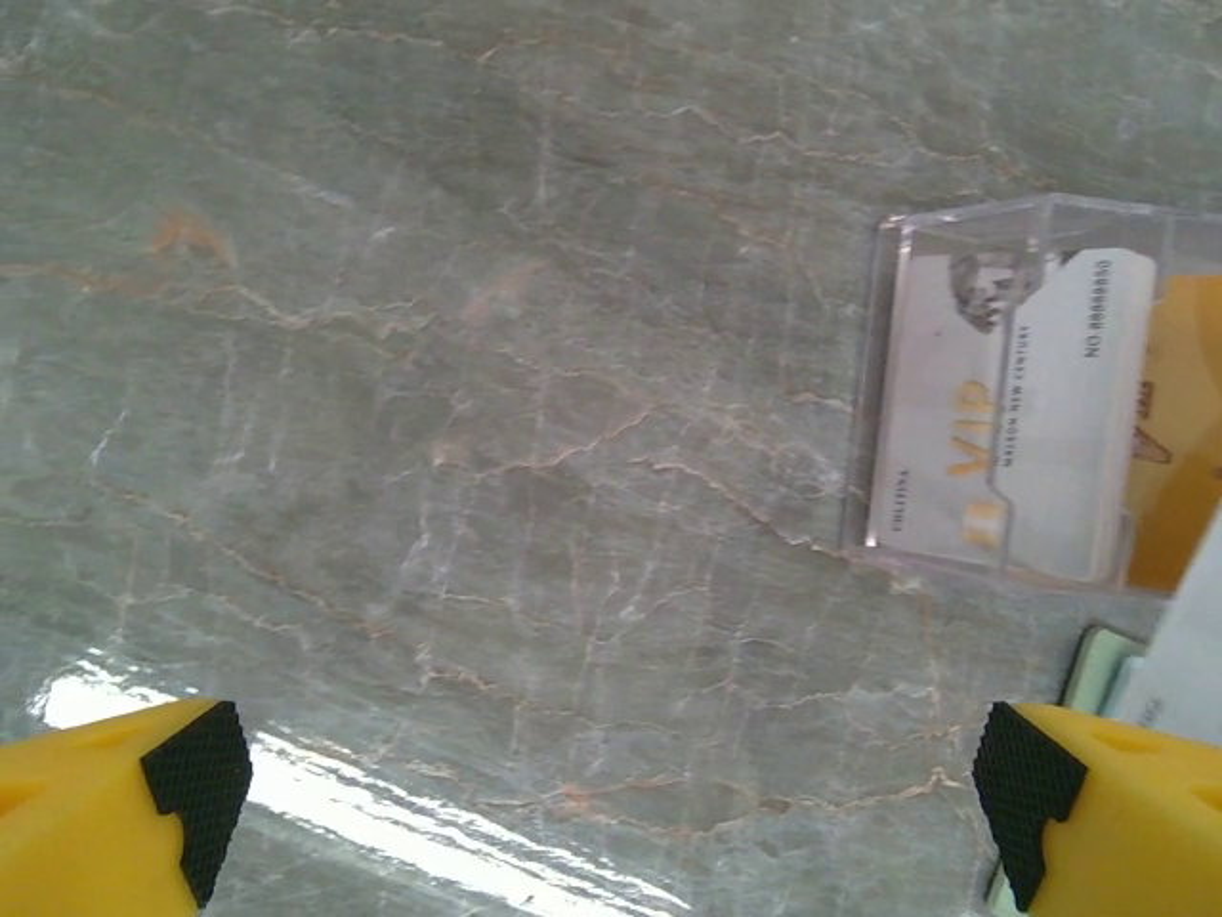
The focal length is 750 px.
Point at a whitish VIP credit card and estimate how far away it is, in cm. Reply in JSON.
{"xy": [1016, 352], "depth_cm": 20.1}
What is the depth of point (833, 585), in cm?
23.2
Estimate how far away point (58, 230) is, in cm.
17.3
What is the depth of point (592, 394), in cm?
20.8
